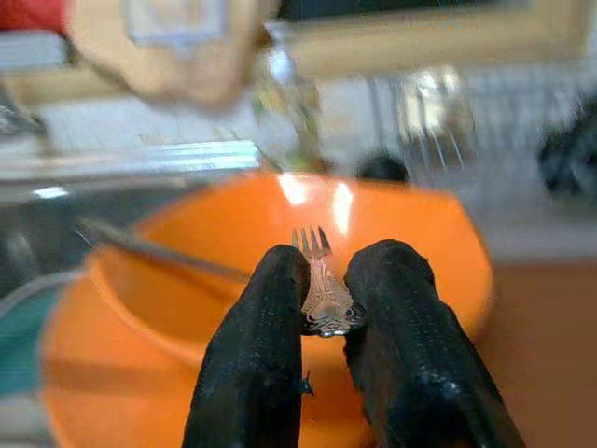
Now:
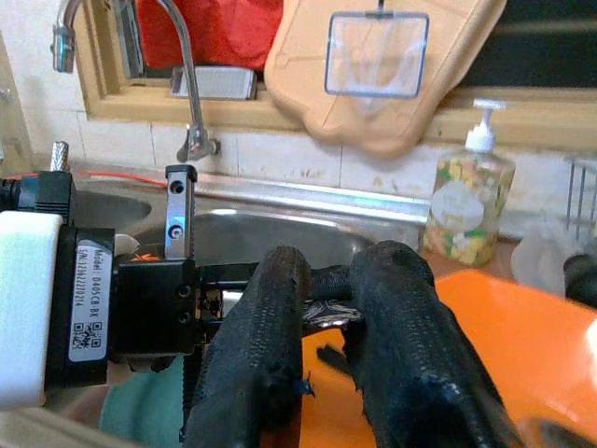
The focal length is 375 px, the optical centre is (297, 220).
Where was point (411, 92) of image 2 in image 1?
[220, 30]
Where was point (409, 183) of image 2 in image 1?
[244, 126]
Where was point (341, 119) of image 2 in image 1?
[162, 71]
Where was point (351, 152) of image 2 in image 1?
[182, 106]
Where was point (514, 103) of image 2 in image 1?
[324, 33]
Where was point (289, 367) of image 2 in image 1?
on the gripper
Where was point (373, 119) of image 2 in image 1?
[193, 66]
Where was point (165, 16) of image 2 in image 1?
out of view
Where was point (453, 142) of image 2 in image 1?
hidden
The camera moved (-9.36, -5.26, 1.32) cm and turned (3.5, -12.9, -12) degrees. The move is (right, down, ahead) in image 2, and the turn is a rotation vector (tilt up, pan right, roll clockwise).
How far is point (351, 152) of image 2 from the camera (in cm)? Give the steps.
Same point in image 1: (182, 106)
Lens distortion: small
Corrected for the turn = (182, 106) rotated by (-3.5, 12.9, 12) degrees = (293, 122)
Parallax in x = 293 - 351 = -58 px
Pixels from centre = 293 - 297 = -4 px
Depth = (focal length · move right - pixels from centre · move ahead) / parallax = (375 · (-9.36) - (-4) · 1.32) / (-58) = (-3510 - (-5.28)) / (-58) = -3504.72 / (-58) = 60.4 cm
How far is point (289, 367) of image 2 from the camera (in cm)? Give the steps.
Same point in image 1: it moves with the camera, so can't triangulate
Depth ≈ 6.2 cm
